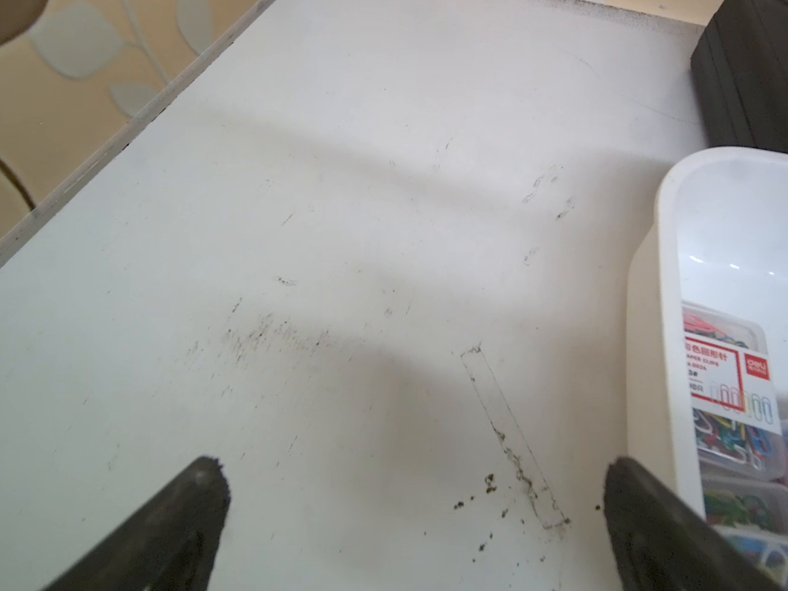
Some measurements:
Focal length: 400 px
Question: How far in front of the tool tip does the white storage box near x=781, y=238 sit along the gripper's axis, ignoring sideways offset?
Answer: approx. 5.4 in

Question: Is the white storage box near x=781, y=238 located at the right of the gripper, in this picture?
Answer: yes

